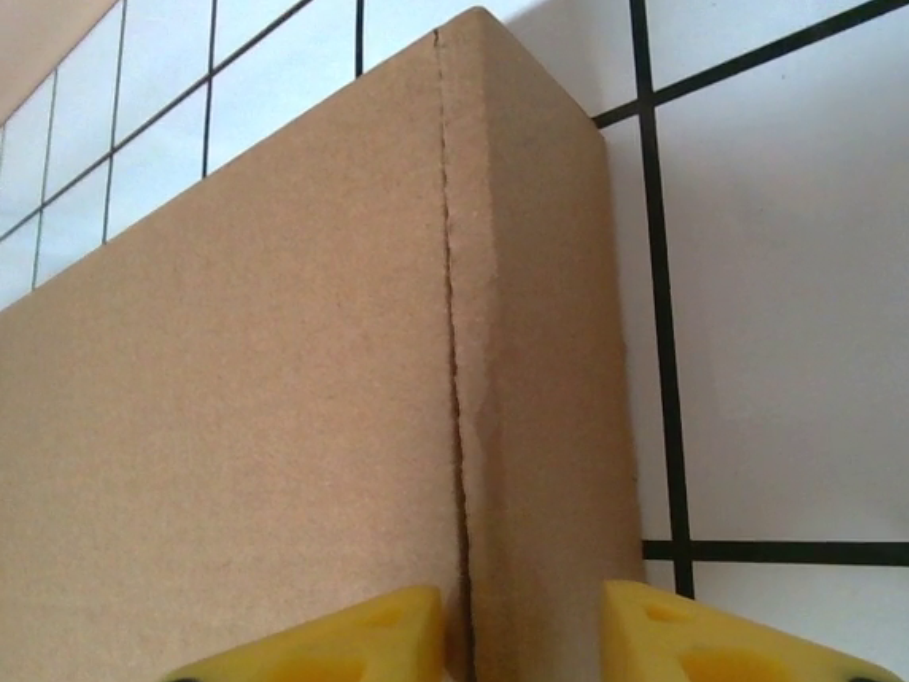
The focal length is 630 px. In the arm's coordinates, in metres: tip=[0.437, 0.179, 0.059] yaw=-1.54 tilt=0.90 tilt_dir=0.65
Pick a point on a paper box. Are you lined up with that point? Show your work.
Paper box: at (239, 444)
Going straight down, the gripper lands at: (522, 616)
Offset right in the picture: about -0.066 m
Offset up in the picture: about 0.031 m
Picture right, in the arm's axes = (cos(yaw), sin(yaw)) = (cos(-1.54), sin(-1.54)) = (0.031, -1.000)
Picture up, in the arm's axes = (-sin(yaw), cos(yaw)) = (1.000, 0.031)
Move = offset right * picture right + offset up * picture up = -0.066 * (0.031, -1.000) + 0.031 * (1.000, 0.031) = (0.029, 0.067) m
Target = tip + move = (0.437, 0.179) + (0.029, 0.067) = (0.466, 0.246) m
Length of the move = sqrt(0.029^2 + 0.067^2) = 0.073 m
Lined up (within 0.02 m)? 0.073 >= 0.02, so no
